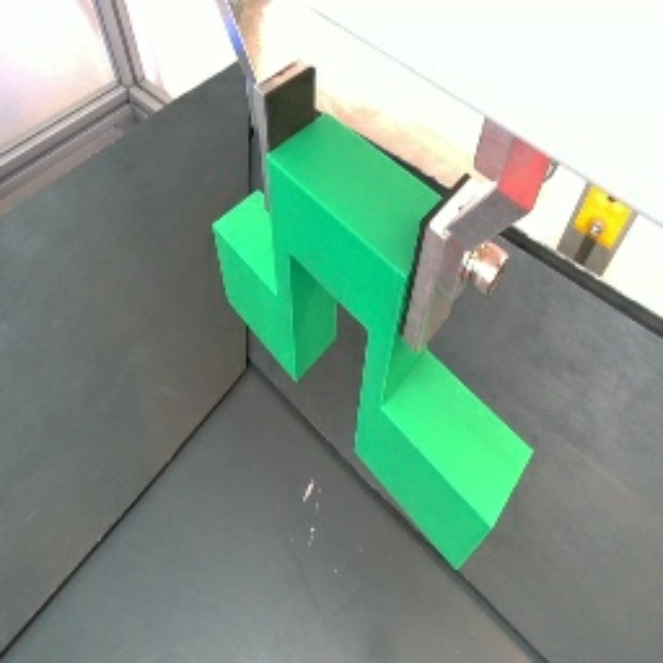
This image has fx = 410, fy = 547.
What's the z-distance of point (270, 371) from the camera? Close to 43.1 cm.
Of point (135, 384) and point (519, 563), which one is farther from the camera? Point (135, 384).
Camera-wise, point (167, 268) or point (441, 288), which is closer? Should be point (441, 288).
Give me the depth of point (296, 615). 33.5 cm.
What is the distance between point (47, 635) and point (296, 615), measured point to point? Looks like 20.2 cm.
